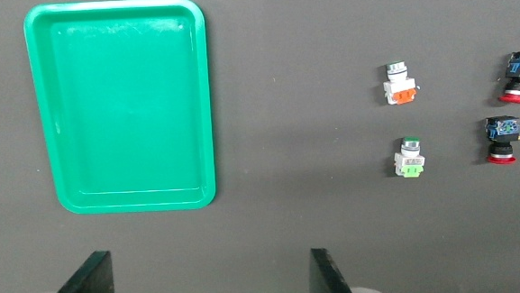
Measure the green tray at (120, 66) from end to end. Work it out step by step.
True size ~ 33.2 cm
Opposite edges: (112, 0), (126, 211)
Size in pixels = sqrt((126 - 112)**2 + (211 - 0)**2) = 211 px
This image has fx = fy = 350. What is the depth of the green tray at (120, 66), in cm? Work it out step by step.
Depth = focal length * true size / size in pixels = 350 * 33.2 / 211 = 55.1 cm
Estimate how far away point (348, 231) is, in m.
0.63
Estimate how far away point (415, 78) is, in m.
0.56
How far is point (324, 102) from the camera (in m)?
0.57
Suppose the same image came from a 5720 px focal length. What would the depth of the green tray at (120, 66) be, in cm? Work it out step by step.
Depth = focal length * true size / size in pixels = 5720 * 33.2 / 211 = 900.0 cm
